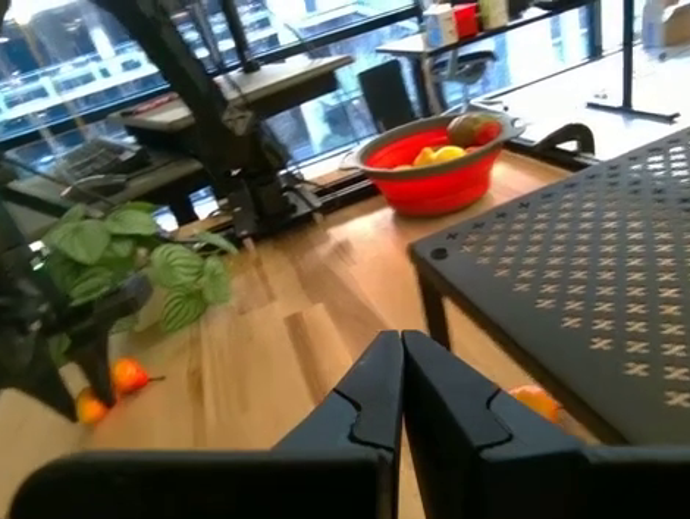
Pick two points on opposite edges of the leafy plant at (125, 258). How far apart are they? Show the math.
True size ≈ 19.5 cm
Endpoints: (45, 235), (229, 288)
Size in pixels = sqrt((229 - 45)^2 + (288 - 235)^2) = 191 px
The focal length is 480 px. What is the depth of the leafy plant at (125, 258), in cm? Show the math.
Depth = focal length * true size / size in pixels = 480 * 19.5 / 191 = 49.0 cm
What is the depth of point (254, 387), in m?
0.418
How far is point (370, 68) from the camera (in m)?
3.313
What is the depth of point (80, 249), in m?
0.483
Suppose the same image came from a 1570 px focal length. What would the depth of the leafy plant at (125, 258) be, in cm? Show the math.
Depth = focal length * true size / size in pixels = 1570 * 19.5 / 191 = 160.3 cm
